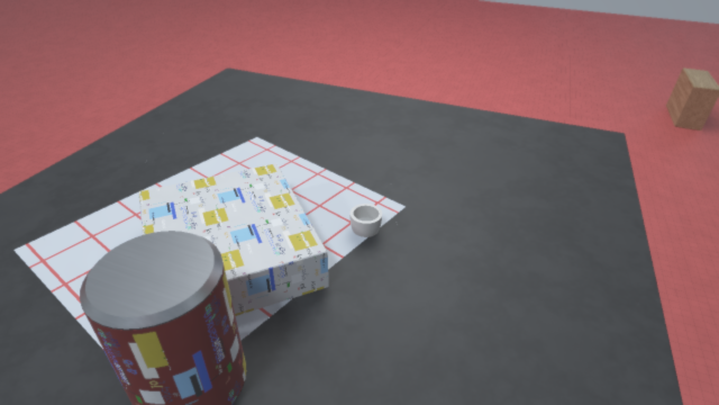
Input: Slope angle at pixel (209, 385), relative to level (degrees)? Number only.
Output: 90
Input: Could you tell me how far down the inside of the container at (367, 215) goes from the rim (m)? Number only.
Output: 0.014
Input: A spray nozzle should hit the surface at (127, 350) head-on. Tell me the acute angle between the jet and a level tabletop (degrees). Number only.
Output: 0
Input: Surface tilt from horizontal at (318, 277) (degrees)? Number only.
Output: 90
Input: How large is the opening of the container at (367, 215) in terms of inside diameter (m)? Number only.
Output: 0.025
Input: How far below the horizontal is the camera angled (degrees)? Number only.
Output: 36
